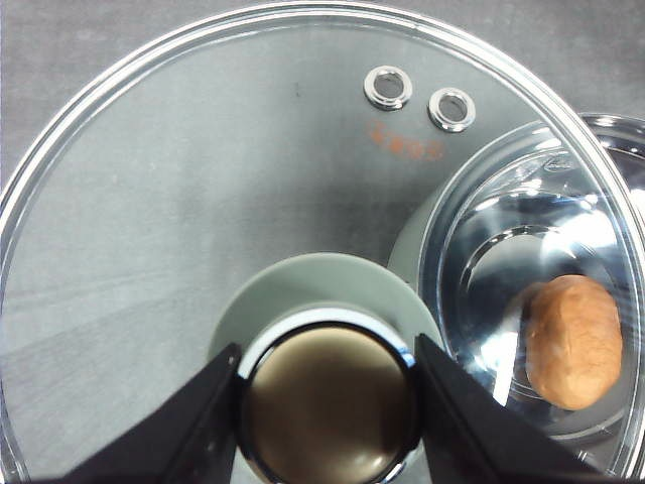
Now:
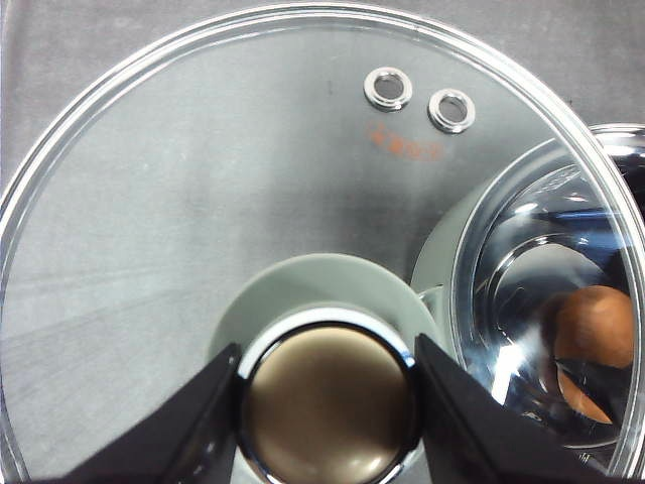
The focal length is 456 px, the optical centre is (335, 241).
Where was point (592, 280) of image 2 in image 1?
[562, 270]
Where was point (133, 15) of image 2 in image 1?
[96, 26]
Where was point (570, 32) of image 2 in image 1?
[534, 24]
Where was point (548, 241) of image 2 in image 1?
[519, 233]
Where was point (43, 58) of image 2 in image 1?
[8, 75]
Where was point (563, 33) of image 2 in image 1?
[527, 25]
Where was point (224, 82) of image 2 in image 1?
[190, 89]
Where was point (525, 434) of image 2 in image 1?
on the gripper
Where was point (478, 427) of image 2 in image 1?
on the gripper
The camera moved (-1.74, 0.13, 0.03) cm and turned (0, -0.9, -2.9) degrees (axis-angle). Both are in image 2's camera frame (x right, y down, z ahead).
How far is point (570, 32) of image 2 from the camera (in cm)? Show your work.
In image 1: (534, 24)
Lens distortion: small
Corrected for the turn = (534, 24) rotated by (0, 0.9, 2.9) degrees = (553, 33)
Parallax in x = 553 − 570 = -17 px
Pixels from centre = 553 − 335 = 218 px
Depth = (focal length × move right − pixels from centre × move ahead) ÷ parallax = (456 × (-1.74) − 218 × 0.03) ÷ (-17) = (-793.44 − 6.54) ÷ (-17) = -799.98 ÷ (-17) = 47.1 cm
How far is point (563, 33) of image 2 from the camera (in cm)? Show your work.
In image 1: (527, 25)
Lens distortion: small
Corrected for the turn = (527, 25) rotated by (0, 0.9, 2.9) degrees = (546, 34)
Parallax in x = 546 − 563 = -17 px
Pixels from centre = 546 − 335 = 211 px
Depth = (focal length × move right − pixels from centre × move ahead) ÷ parallax = (456 × (-1.74) − 211 × 0.03) ÷ (-17) = (-793.44 − 6.33) ÷ (-17) = -799.77 ÷ (-17) = 47.0 cm
